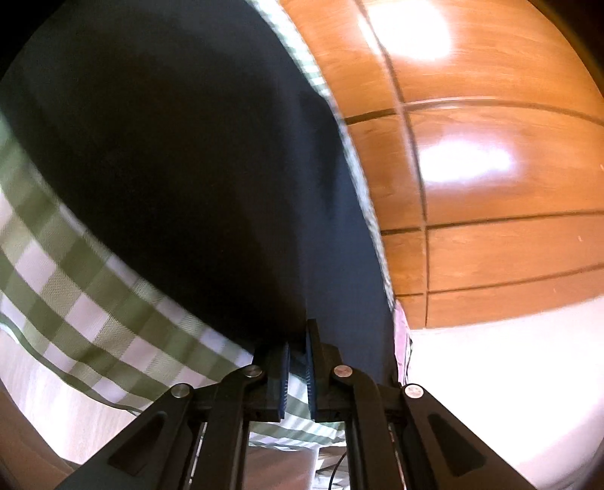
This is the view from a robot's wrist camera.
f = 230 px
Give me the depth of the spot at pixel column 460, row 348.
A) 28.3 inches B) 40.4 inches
B
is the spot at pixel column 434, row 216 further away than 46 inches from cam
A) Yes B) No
B
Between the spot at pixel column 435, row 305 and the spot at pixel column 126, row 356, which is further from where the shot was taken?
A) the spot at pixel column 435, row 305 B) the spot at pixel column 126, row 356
A
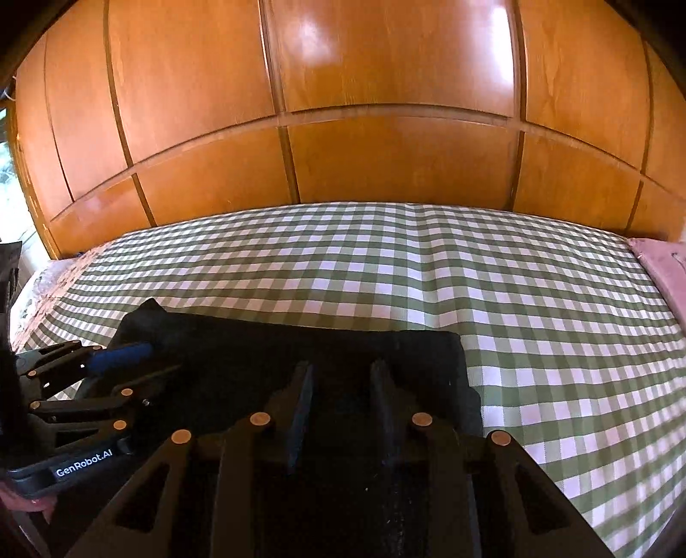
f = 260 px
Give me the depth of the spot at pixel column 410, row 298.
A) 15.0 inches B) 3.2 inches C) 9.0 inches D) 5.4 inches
C
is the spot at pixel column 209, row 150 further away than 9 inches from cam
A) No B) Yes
B
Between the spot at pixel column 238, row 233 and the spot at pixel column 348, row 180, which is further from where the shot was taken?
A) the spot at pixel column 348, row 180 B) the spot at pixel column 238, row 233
A
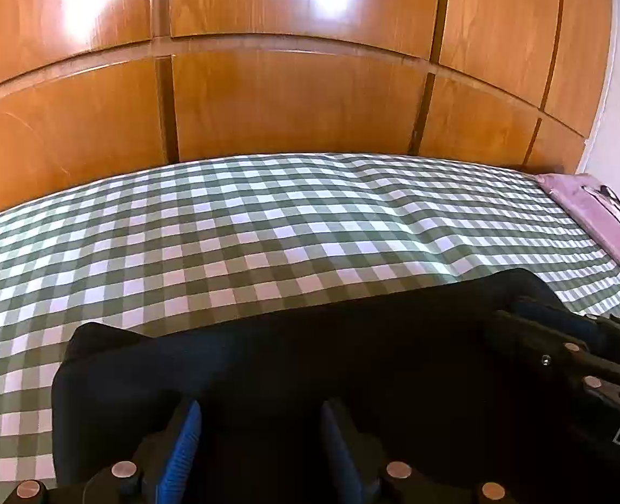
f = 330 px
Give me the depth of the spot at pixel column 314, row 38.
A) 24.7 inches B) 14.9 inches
B
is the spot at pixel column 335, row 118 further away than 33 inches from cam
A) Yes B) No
B
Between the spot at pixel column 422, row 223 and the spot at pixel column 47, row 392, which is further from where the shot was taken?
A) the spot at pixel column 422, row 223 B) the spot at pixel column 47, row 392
A
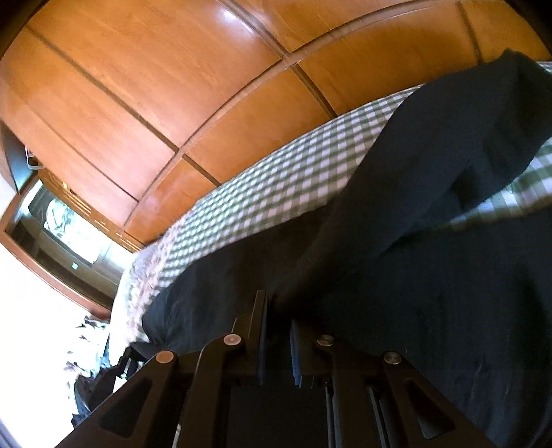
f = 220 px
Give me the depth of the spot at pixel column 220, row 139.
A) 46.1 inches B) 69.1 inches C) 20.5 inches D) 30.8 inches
C
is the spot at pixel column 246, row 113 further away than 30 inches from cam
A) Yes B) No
B
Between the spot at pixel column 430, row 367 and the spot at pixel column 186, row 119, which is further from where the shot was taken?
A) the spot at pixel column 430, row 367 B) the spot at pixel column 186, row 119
B
